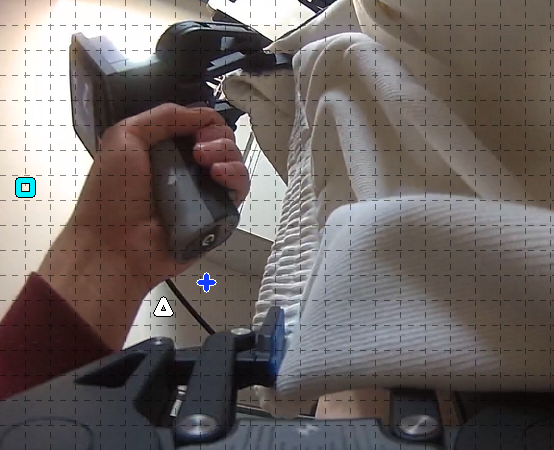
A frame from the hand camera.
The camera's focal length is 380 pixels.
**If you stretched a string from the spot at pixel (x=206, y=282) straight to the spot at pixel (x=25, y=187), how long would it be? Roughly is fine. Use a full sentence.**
distance from the spot at pixel (x=206, y=282) to the spot at pixel (x=25, y=187) is roughly 0.81 m

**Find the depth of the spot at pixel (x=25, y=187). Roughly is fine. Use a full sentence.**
From the look of it, the spot at pixel (x=25, y=187) is 1.21 m from the camera.

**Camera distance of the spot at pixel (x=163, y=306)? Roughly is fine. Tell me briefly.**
The depth at the spot at pixel (x=163, y=306) is 1.29 m.

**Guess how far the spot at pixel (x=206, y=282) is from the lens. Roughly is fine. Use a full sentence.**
The estimated depth of the spot at pixel (x=206, y=282) from the camera is 1.39 m.

